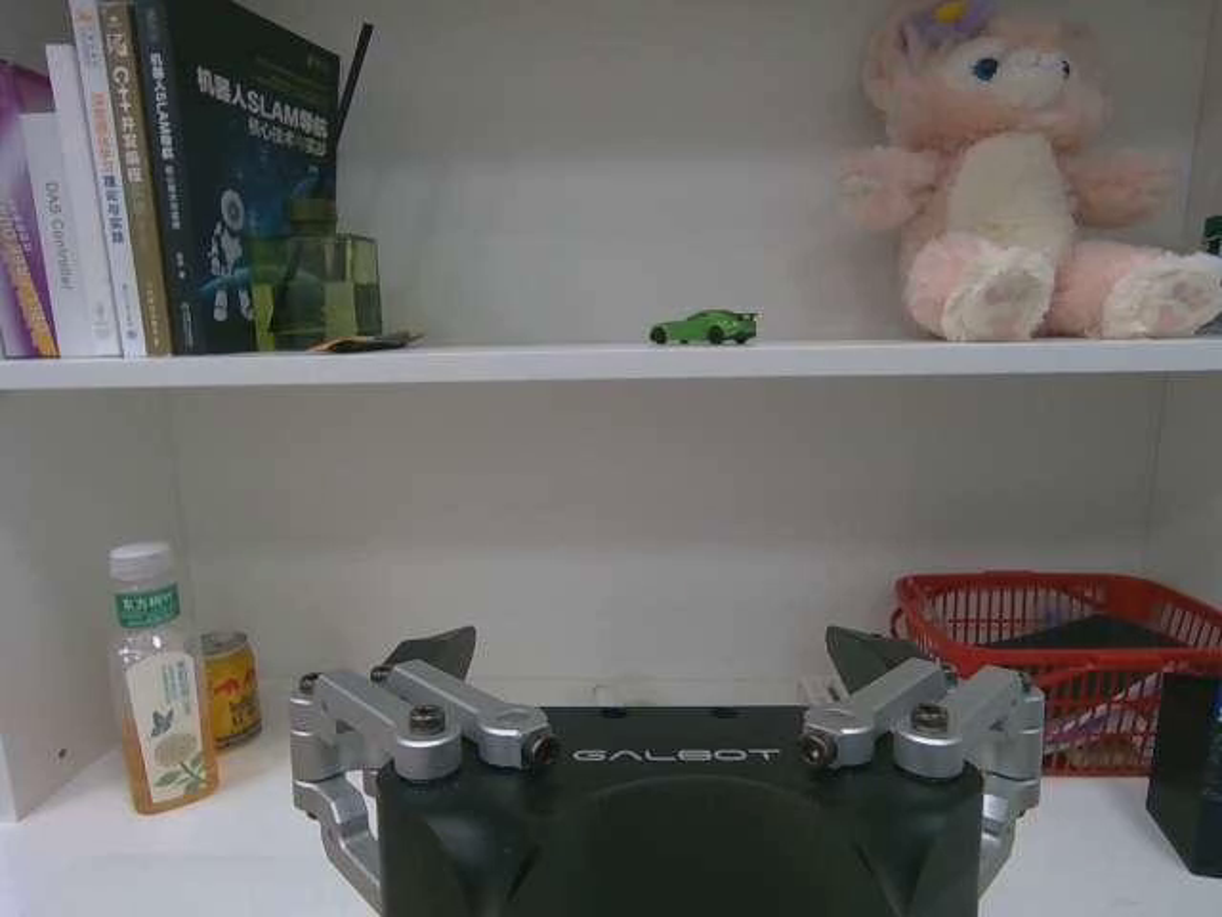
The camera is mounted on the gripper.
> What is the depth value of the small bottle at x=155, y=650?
555 mm
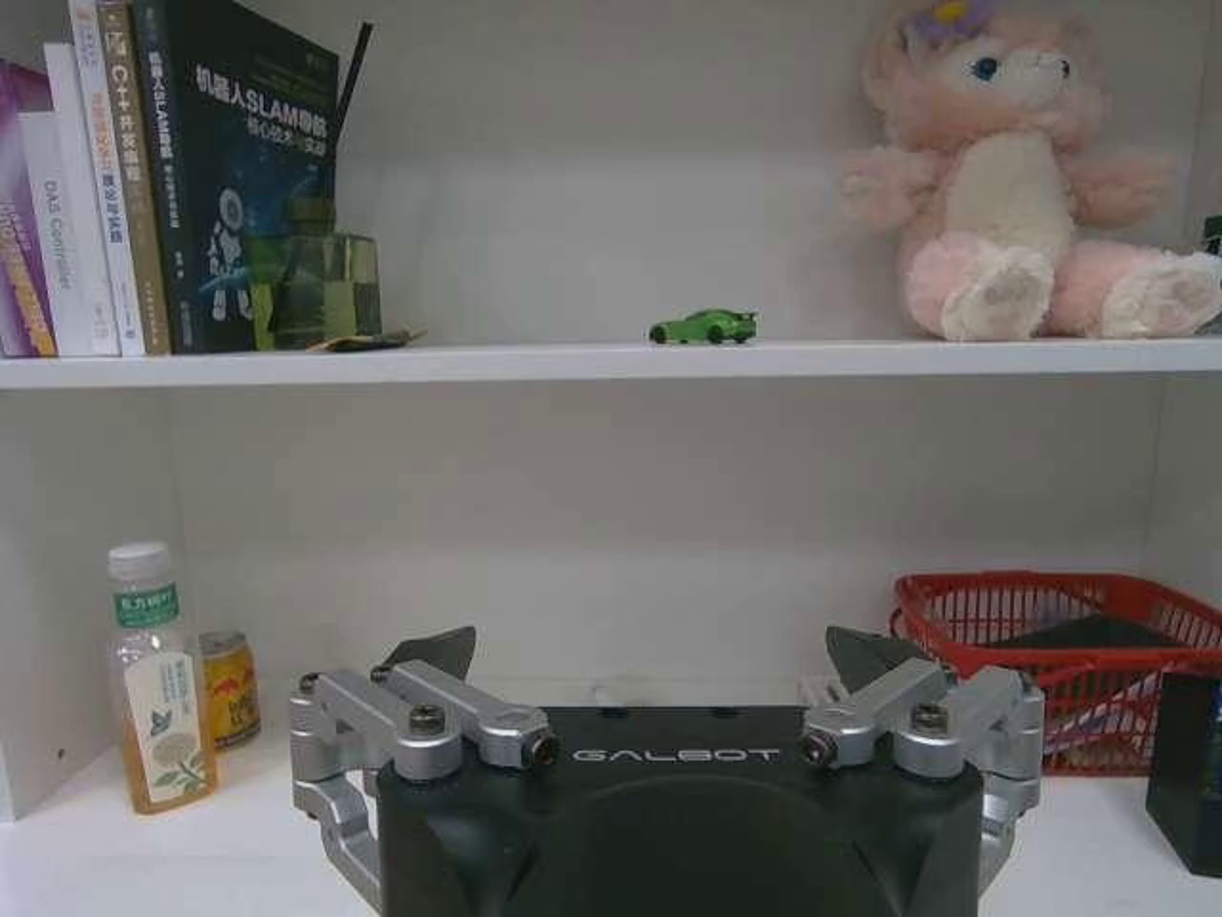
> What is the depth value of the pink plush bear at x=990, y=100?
553 mm
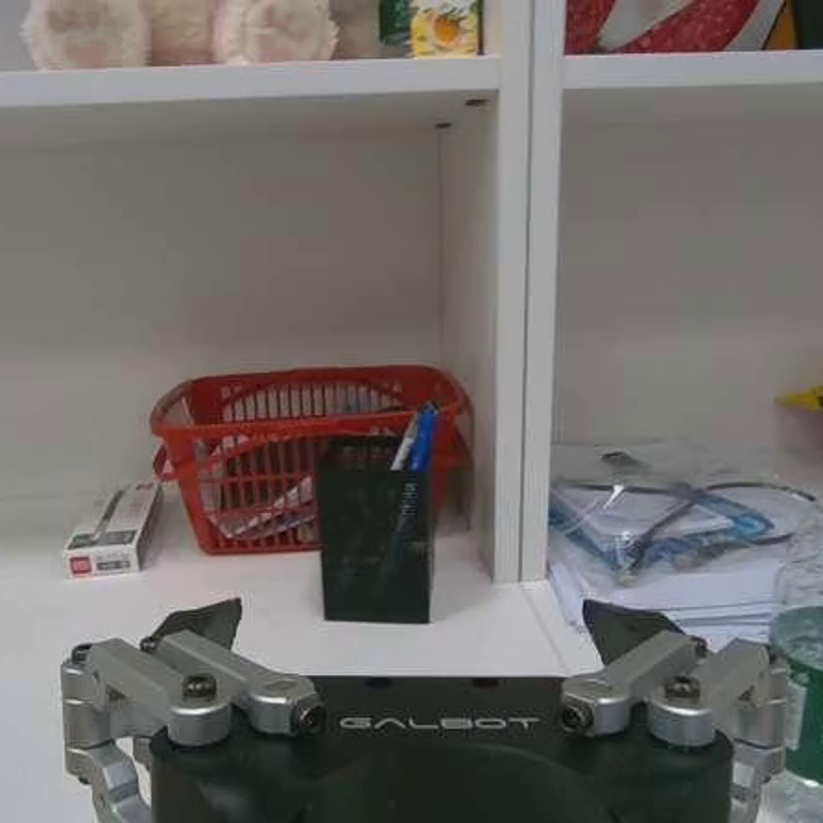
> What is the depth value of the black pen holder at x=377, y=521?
457 mm
